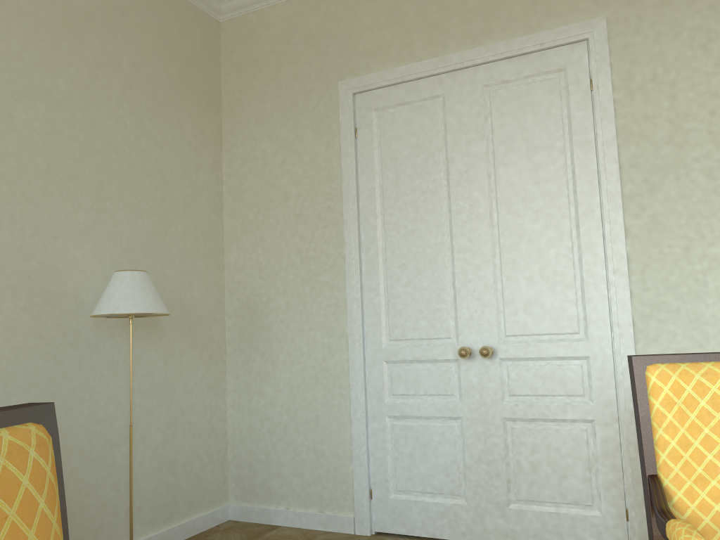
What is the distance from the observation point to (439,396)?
11.8 feet

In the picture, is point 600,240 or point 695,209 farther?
point 600,240

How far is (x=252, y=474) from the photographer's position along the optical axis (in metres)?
4.11

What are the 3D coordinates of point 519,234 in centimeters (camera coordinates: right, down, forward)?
(89, -20, 347)

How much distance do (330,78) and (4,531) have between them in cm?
366

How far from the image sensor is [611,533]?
10.3 ft

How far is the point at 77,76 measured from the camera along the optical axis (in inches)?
132

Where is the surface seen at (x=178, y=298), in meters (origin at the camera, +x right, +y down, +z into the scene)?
(-1.14, 0.18, 3.92)

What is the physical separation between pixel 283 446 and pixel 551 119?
257 cm

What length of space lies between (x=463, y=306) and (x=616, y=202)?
3.24ft

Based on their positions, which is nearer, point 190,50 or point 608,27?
point 608,27

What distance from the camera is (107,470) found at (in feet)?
10.9

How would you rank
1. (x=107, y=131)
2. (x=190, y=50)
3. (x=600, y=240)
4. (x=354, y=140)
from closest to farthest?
(x=600, y=240), (x=107, y=131), (x=354, y=140), (x=190, y=50)

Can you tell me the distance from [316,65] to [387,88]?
0.56 meters

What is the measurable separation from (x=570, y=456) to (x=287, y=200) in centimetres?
233

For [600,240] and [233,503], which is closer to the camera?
[600,240]

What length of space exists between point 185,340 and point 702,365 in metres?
3.02

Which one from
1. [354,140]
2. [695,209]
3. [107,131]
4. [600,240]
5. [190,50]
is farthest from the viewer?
[190,50]

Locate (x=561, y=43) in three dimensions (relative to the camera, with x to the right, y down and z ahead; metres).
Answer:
(1.10, -1.24, 3.42)

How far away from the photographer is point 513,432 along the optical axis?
340 cm

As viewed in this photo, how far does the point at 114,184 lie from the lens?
3534 mm

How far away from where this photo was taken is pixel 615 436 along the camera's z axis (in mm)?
3165

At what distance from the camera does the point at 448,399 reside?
3579 millimetres
